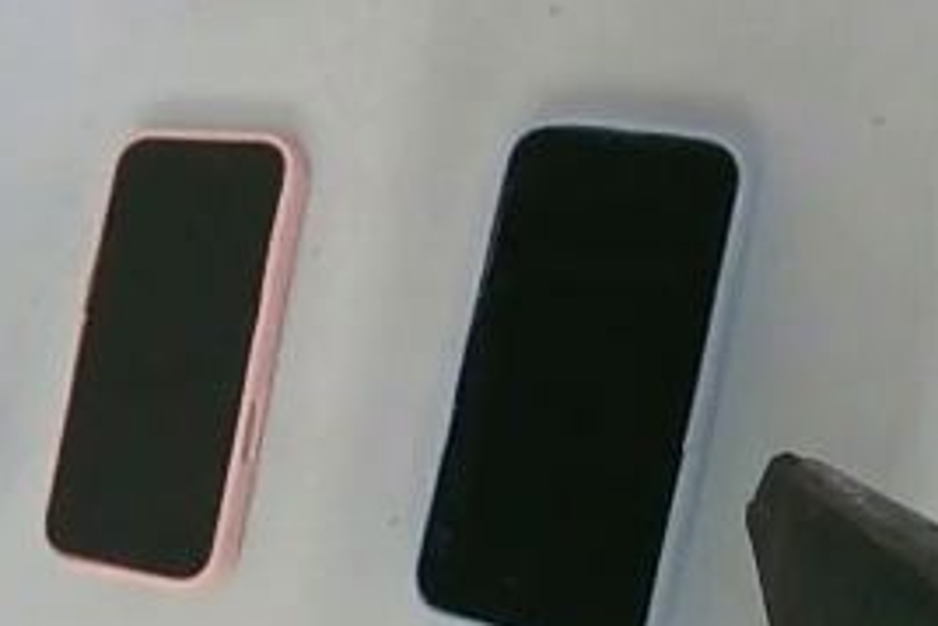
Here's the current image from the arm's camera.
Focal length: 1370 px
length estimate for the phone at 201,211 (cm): 15.0
